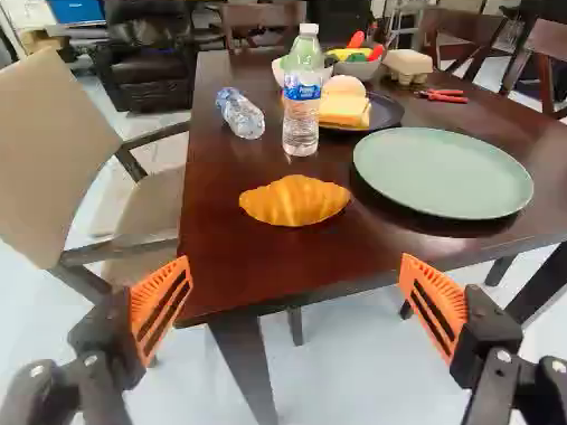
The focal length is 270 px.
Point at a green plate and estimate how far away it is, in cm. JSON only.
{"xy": [436, 172], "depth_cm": 41.8}
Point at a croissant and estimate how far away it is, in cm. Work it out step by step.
Location: (298, 200)
Endpoints: (239, 200), (348, 200)
Size in pixels = 348 - 239 = 109 px
Real size: about 14.1 cm
Distance = focal length * real size / size in pixels = 270 * 14.1 / 109 = 34.9 cm
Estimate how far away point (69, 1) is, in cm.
253.2
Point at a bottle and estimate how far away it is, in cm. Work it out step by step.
Location: (302, 77)
Endpoints: (284, 88), (320, 91)
Size in pixels = sqrt((320 - 284)^2 + (91 - 88)^2) = 36 px
Real size: about 5.6 cm
Distance = focal length * real size / size in pixels = 270 * 5.6 / 36 = 42.0 cm
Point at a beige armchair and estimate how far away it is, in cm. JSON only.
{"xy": [19, 142], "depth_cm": 45.6}
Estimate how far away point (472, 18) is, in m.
0.876
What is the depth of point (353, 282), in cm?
28.5
